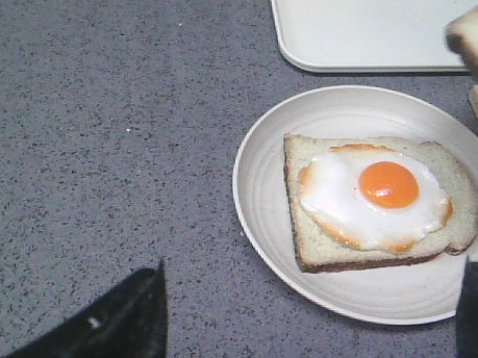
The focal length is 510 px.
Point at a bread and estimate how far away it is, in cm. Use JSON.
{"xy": [320, 253], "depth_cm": 32.2}
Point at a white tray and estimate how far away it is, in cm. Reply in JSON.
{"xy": [377, 15], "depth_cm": 51.5}
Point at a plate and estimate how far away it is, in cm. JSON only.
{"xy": [414, 295], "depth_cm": 33.0}
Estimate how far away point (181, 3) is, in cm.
48.3
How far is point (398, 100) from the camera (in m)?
0.408
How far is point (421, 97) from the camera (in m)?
0.453
